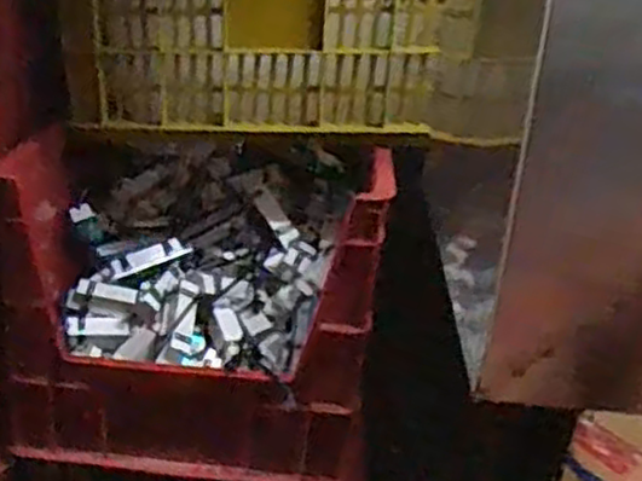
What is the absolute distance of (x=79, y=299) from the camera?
3.368 ft

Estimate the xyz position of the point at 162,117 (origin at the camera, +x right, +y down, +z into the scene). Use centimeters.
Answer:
(-19.1, -14.3, 101.2)

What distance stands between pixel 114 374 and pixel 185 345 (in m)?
0.095

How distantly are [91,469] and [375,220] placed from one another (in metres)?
0.467

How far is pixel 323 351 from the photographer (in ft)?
3.048

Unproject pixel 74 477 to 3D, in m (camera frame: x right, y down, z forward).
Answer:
(-0.303, 0.292, 1.006)

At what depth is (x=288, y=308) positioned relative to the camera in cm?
102.4

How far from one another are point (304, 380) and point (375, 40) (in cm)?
38.0

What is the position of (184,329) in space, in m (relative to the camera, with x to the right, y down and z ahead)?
(-0.161, 0.104, 0.983)

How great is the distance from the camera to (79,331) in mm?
1006

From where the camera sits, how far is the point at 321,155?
115.2 cm

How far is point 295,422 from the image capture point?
3.126 ft

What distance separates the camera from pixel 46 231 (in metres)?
1.013

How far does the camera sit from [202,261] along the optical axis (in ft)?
3.528

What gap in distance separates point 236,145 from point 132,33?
27.0cm

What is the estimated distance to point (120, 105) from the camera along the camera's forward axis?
1.022 meters
